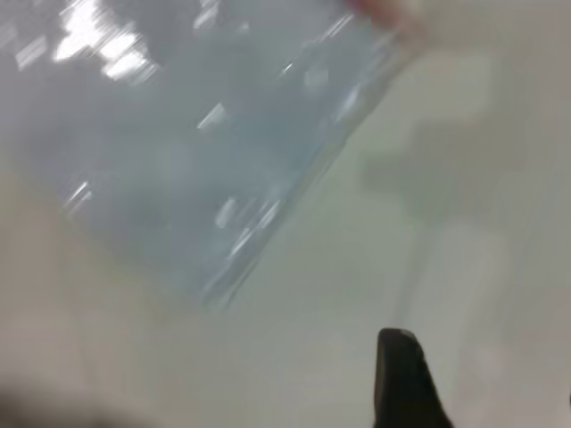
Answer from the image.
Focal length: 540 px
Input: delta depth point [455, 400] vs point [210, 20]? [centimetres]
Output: 6 centimeters
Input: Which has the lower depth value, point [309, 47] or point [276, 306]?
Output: Point [309, 47]
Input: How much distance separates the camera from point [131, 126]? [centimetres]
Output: 35 centimeters
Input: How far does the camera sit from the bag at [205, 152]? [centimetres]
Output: 34 centimeters
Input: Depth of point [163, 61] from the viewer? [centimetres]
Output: 33 centimeters
